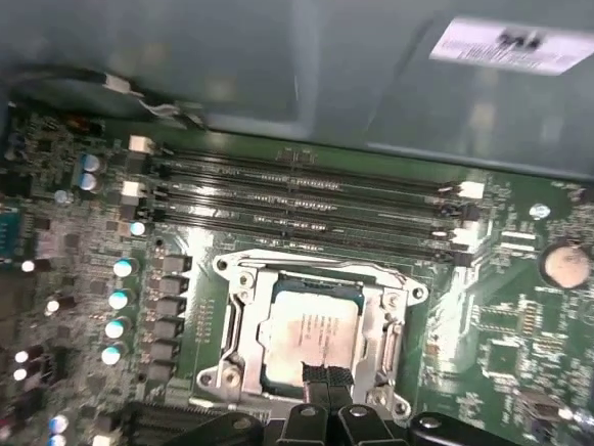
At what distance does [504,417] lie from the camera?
194 millimetres

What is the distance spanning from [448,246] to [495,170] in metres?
0.045

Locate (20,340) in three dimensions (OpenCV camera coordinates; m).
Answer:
(-0.137, 0.058, 0.199)

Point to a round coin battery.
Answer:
(566, 266)

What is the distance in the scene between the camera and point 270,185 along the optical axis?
0.197 m

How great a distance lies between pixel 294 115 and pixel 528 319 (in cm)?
14.8

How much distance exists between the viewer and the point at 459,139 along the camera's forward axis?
0.161 metres

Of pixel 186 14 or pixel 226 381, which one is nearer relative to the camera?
pixel 186 14

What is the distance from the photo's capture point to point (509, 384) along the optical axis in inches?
7.63

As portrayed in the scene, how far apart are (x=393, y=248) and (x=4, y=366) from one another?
0.199m

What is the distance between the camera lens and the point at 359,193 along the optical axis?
0.640 ft

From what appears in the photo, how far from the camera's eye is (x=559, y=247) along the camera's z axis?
7.41 inches

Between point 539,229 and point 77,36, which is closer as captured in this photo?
point 77,36

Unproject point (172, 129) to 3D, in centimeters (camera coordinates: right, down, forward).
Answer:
(-6.1, -4.6, 20.0)

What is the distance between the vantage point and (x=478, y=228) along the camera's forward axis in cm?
19.5

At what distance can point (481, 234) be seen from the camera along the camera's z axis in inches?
7.68

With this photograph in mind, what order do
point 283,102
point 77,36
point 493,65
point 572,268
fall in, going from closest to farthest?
1. point 493,65
2. point 77,36
3. point 283,102
4. point 572,268

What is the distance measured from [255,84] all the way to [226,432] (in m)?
0.104
